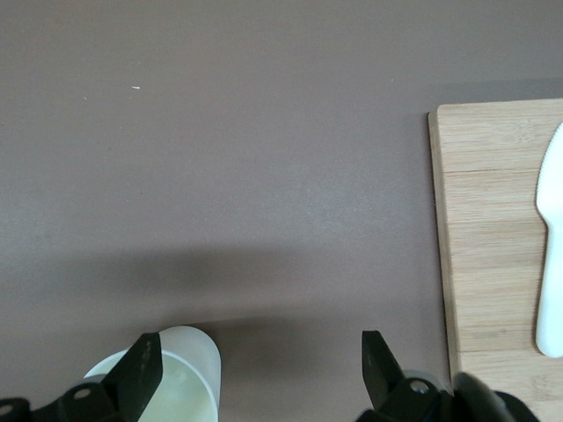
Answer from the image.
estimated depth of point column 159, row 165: 260 mm
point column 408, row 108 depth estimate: 270 mm
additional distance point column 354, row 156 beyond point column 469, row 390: 164 mm
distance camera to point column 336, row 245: 261 mm
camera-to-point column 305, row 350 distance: 254 mm
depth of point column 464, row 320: 246 mm
